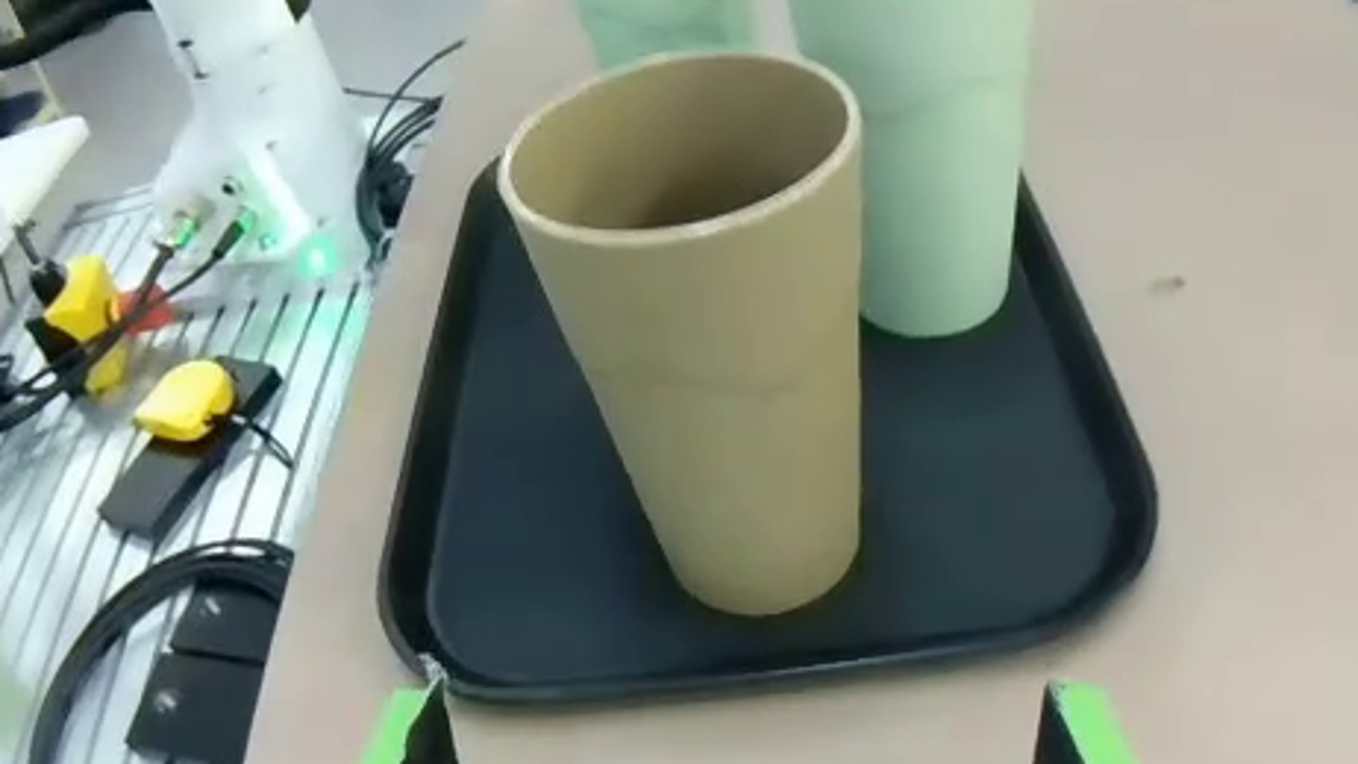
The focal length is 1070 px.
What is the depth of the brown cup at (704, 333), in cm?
26.5
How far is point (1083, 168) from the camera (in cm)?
48.0
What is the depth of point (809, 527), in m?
0.307
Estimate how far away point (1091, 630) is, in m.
0.315
